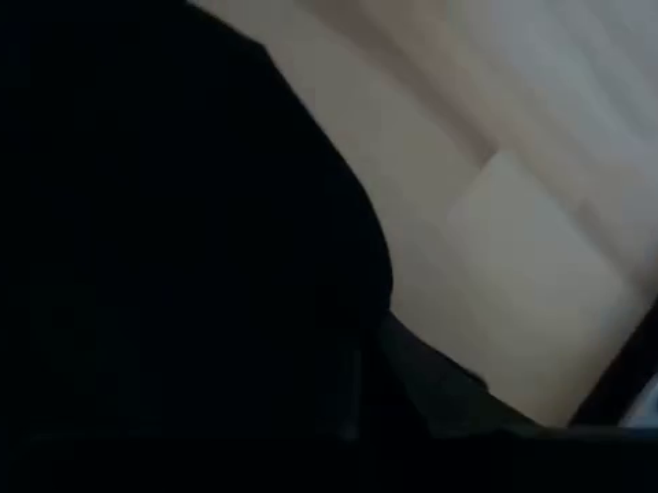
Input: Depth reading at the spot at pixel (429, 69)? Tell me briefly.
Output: About 20.0 cm from the camera.
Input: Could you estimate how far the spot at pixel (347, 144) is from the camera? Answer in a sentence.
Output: The depth is 19.2 cm.
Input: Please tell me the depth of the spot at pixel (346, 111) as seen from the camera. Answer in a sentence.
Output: The depth is 19.1 cm.
